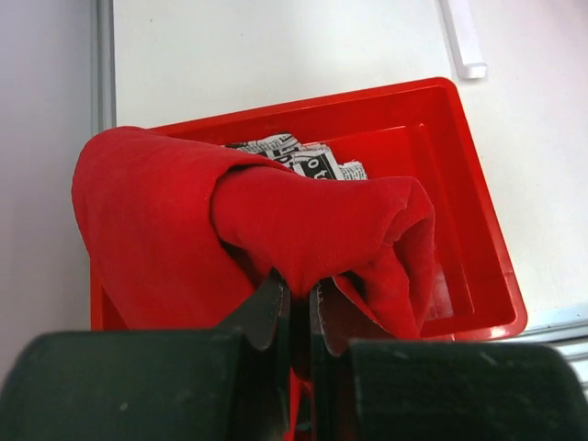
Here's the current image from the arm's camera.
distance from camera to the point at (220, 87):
521 mm
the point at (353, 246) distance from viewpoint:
112 mm
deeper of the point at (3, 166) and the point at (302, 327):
The point at (3, 166)
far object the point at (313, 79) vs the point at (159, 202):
The point at (313, 79)
